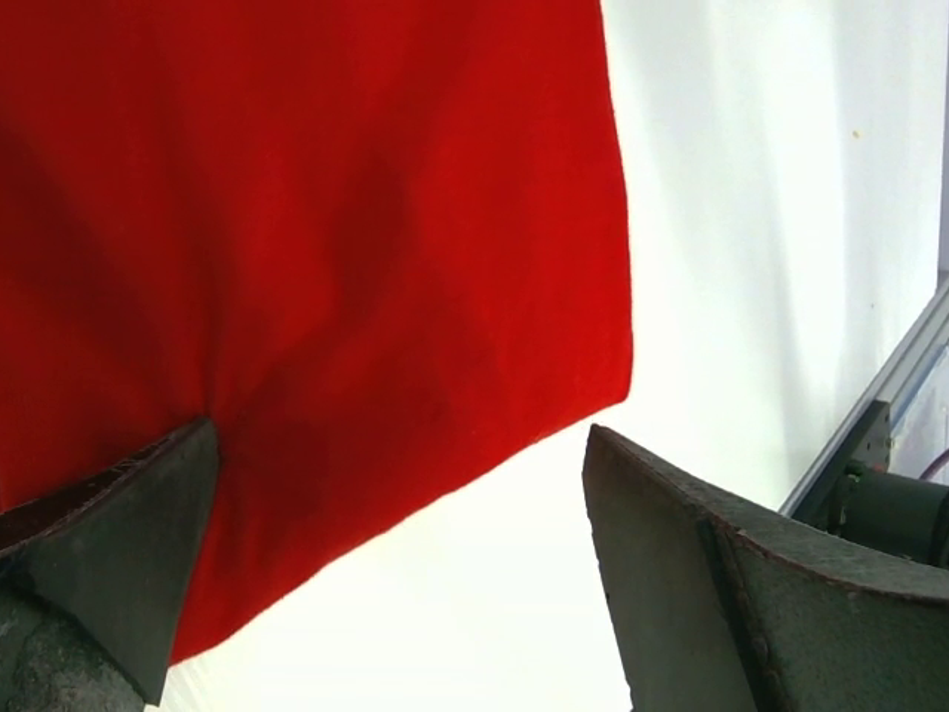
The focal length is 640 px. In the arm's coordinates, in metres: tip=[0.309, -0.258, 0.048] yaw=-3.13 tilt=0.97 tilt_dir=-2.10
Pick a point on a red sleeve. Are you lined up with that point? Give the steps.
Red sleeve: pixel (144, 214)
Spot straight below the gripper: (359, 425)
Offset right in the picture ≈ -0.051 m
Offset up in the picture ≈ 0.048 m
Picture right, in the arm's axes = (cos(yaw), sin(yaw)) = (cos(-3.13), sin(-3.13)) = (-1.000, -0.012)
Picture up, in the arm's axes = (-sin(yaw), cos(yaw)) = (0.012, -1.000)
Move = offset right · picture right + offset up · picture up = -0.051 · (-1.000, -0.012) + 0.048 · (0.012, -1.000) = (0.052, -0.047) m
New position = tip + move = (0.309, -0.258) + (0.052, -0.047) = (0.361, -0.305) m
Distance to move = √(0.052² + (-0.047)²) = 0.070 m
Lined up (within 0.02 m)? 0.070 ≥ 0.02, so no
